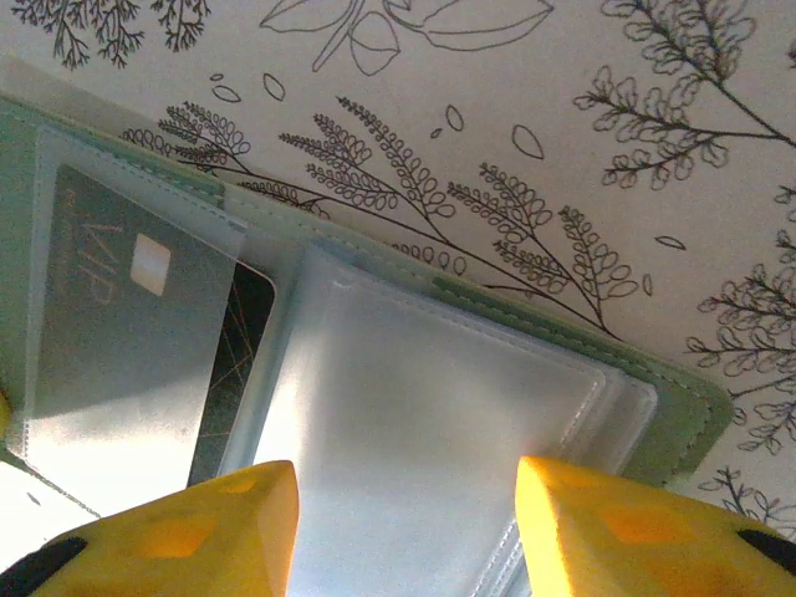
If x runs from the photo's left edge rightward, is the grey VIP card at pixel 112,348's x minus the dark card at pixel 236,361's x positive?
no

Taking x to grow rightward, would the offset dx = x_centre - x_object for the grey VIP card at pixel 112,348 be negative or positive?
positive

